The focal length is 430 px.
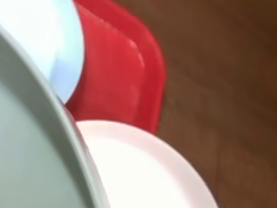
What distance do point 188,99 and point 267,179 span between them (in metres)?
0.124

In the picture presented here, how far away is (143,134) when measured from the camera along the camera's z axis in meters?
0.346

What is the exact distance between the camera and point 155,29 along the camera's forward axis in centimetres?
44.8

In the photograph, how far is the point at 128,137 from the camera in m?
0.341

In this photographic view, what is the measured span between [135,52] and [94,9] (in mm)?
55

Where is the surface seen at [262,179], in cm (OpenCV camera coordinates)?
(13.1, 8.0, 45.8)

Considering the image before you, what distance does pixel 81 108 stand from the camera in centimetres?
35.1

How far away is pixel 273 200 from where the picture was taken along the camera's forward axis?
455mm

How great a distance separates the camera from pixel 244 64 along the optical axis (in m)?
0.523

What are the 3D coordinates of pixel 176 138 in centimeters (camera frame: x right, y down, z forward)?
(3.6, 3.3, 40.5)

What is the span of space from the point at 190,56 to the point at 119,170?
7.05 inches

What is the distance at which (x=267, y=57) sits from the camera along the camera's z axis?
561mm

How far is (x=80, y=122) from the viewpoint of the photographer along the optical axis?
0.322 m

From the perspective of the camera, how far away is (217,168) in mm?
423

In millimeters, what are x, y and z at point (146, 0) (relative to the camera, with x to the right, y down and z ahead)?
(8, -108, 459)

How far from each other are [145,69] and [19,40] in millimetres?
126

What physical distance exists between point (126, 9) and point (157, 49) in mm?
53
